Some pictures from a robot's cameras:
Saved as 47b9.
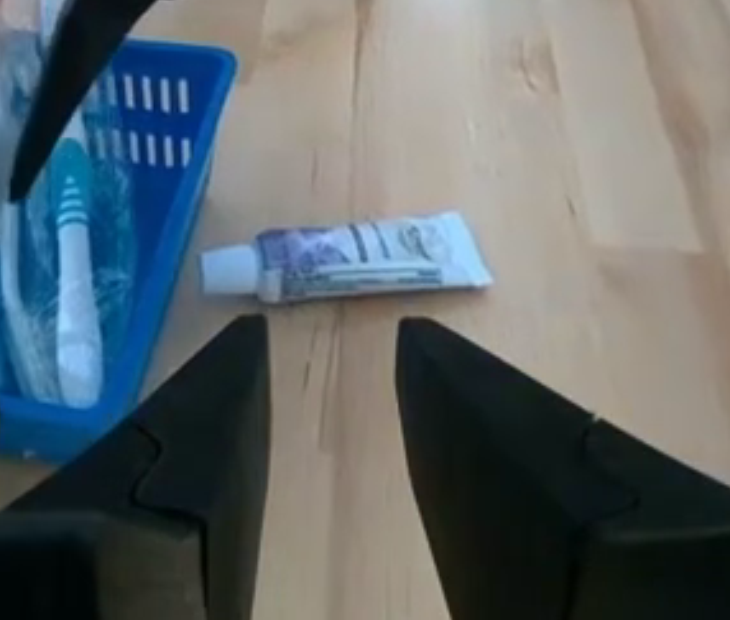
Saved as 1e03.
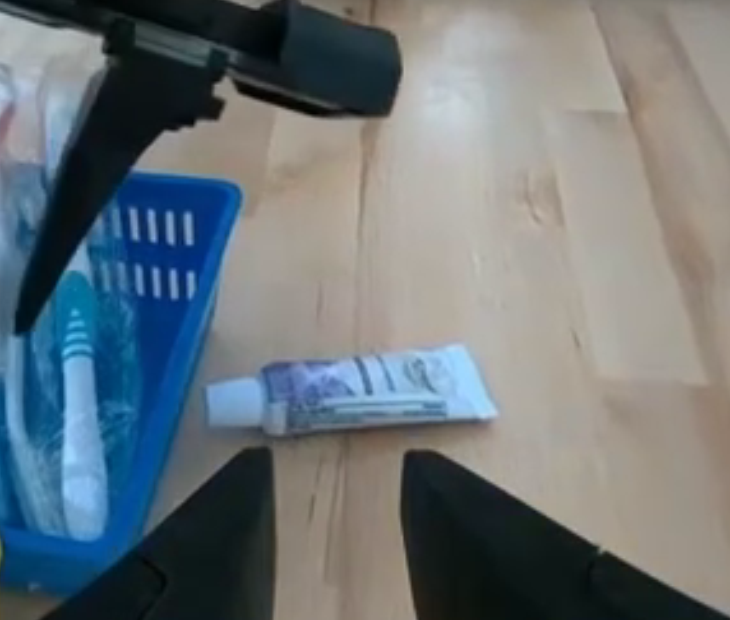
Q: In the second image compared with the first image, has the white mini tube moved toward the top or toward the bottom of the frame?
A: Toward the bottom.
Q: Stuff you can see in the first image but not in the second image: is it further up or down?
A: Down.
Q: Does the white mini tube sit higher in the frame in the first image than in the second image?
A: Yes.
